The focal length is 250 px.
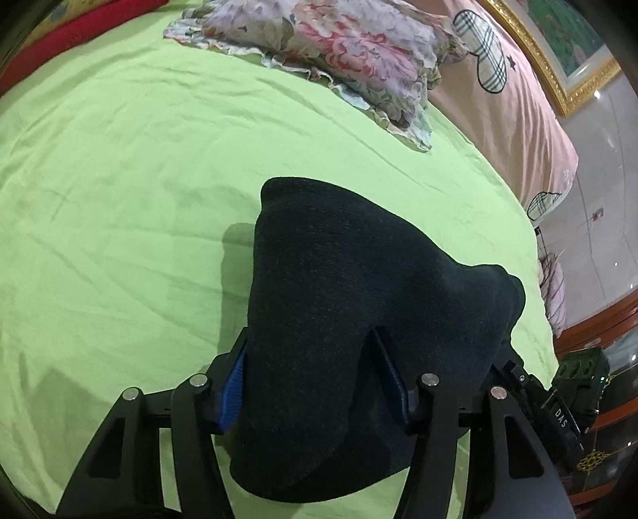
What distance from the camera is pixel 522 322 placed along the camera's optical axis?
321 mm

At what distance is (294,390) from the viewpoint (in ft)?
0.287

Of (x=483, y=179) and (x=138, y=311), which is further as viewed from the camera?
(x=483, y=179)

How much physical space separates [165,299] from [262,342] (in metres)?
0.064

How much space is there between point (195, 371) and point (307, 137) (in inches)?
8.81

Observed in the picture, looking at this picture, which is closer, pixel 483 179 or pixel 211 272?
pixel 211 272

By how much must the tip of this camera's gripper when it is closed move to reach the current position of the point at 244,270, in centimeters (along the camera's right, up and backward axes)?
(-4.2, 3.3, -1.5)

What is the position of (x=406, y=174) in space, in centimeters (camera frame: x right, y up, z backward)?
(12.5, 12.7, -30.0)

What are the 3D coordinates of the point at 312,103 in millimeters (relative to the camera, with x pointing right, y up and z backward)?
(-2, 203, -255)

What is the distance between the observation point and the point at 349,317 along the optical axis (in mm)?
104

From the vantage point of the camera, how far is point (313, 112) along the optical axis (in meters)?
0.248

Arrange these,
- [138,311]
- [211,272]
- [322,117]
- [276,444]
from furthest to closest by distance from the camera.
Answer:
[322,117], [211,272], [138,311], [276,444]

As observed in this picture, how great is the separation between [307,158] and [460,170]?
37.6 cm

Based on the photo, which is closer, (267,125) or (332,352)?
(332,352)

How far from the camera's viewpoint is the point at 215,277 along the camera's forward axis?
13.5 centimetres

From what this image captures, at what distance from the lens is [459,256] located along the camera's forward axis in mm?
281

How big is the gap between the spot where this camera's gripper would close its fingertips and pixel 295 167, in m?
0.141

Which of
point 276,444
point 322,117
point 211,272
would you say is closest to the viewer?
point 276,444

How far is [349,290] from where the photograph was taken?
10.7 cm

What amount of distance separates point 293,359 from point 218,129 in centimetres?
18.8

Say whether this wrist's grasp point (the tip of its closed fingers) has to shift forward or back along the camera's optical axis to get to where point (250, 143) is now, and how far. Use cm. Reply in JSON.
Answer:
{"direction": "forward", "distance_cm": 5.4}

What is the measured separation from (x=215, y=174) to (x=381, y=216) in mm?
118

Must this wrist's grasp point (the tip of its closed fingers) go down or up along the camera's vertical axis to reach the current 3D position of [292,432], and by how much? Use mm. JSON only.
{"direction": "down", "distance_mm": 30}

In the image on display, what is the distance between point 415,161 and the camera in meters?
0.329

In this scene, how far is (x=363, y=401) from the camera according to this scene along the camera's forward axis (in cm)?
9.5

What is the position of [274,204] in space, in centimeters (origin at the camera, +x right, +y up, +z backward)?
(-1.9, 3.2, -11.9)

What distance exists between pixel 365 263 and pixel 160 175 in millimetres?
143
